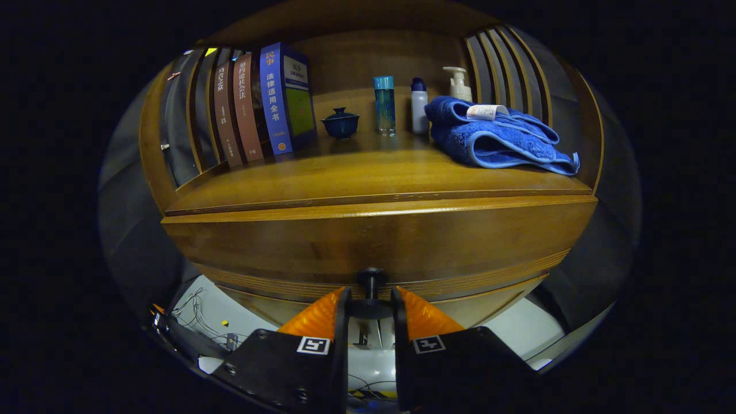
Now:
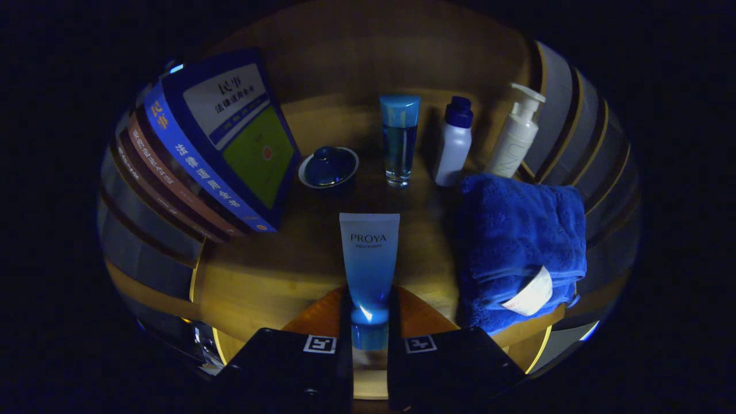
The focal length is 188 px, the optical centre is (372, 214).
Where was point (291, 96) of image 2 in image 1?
[319, 93]
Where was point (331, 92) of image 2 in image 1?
[342, 92]
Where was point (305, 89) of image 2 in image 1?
[328, 89]
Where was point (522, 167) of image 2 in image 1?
hidden
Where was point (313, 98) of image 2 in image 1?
[331, 94]
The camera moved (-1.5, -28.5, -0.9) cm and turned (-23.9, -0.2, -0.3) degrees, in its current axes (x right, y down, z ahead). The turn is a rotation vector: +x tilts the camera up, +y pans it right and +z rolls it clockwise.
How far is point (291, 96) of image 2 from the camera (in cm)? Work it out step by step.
Same point in image 1: (319, 93)
Lens distortion: too large to triangulate
Depth by eye ≈ 21.1 cm
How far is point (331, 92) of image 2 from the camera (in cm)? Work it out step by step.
Same point in image 1: (342, 92)
Lens distortion: too large to triangulate
Depth by eye ≈ 21.3 cm
